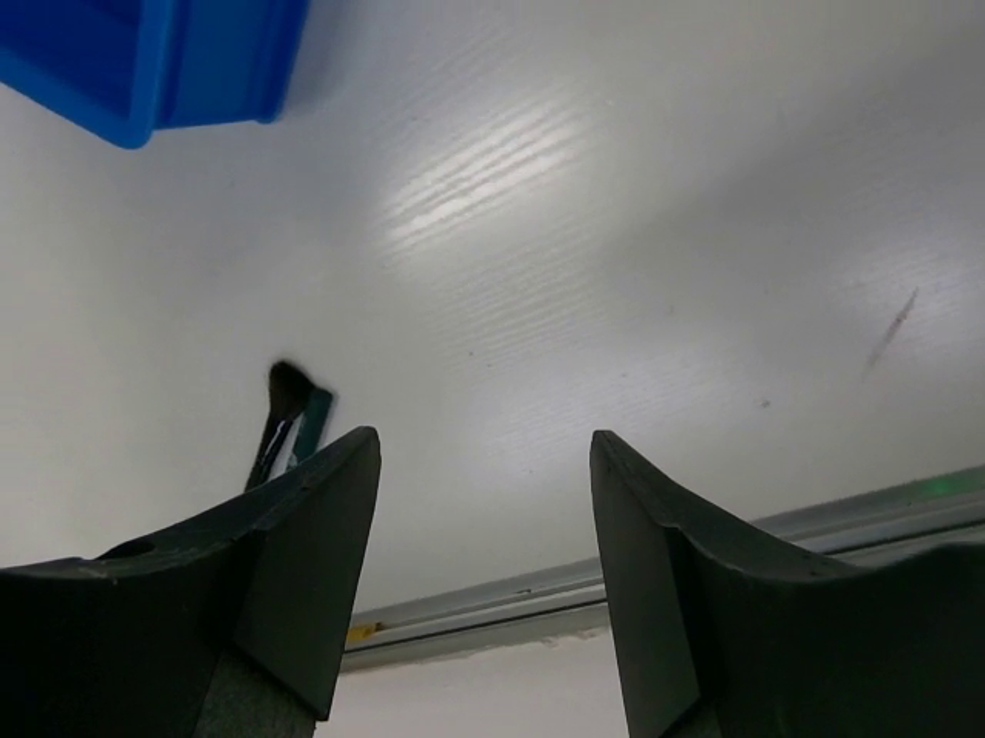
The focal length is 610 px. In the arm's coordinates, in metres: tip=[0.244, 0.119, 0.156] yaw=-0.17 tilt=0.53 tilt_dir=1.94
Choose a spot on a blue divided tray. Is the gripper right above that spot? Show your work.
Blue divided tray: pixel (162, 85)
Going straight down, the gripper lands at: (588, 283)
Gap right in the picture ≈ -0.137 m
Gap up in the picture ≈ 0.083 m
Picture right, in the arm's axes = (cos(yaw), sin(yaw)) = (cos(-0.17), sin(-0.17)) = (0.986, -0.169)
Picture up, in the arm's axes = (-sin(yaw), cos(yaw)) = (0.169, 0.986)
Move = gap right · picture right + gap up · picture up = -0.137 · (0.986, -0.169) + 0.083 · (0.169, 0.986) = (-0.121, 0.105) m
Target = tip + move = (0.244, 0.119) + (-0.121, 0.105) = (0.123, 0.224) m
Distance to move = √((-0.121)² + 0.105²) = 0.160 m
Lined up (within 0.02 m)? 0.160 ≥ 0.02, so no
